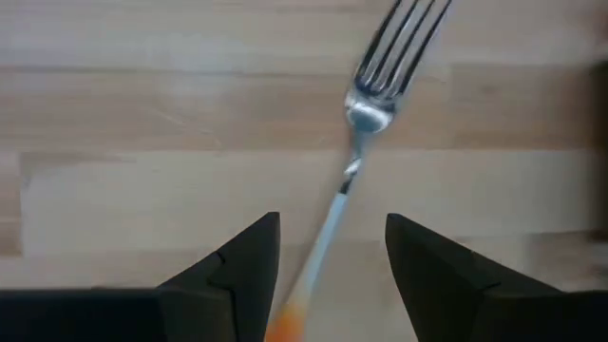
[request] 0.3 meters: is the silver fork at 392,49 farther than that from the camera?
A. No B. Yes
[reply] A. No
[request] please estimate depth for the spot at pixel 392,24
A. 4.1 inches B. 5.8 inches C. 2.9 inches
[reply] B. 5.8 inches
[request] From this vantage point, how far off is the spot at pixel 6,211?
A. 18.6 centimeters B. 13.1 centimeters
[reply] B. 13.1 centimeters
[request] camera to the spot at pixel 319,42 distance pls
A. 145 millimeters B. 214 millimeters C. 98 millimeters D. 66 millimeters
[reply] A. 145 millimeters
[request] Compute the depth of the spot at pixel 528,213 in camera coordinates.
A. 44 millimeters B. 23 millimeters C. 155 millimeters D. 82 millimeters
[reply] C. 155 millimeters
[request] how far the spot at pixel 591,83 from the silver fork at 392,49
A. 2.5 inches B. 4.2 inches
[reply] B. 4.2 inches
